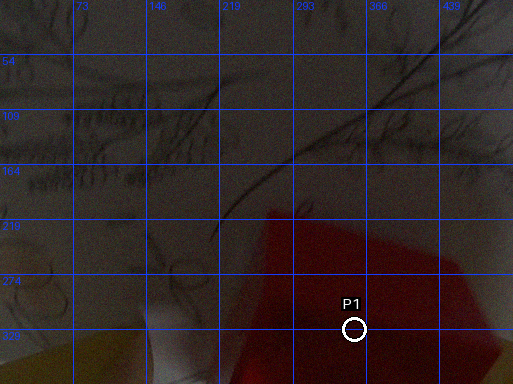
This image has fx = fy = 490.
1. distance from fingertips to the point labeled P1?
3.5 centimetres
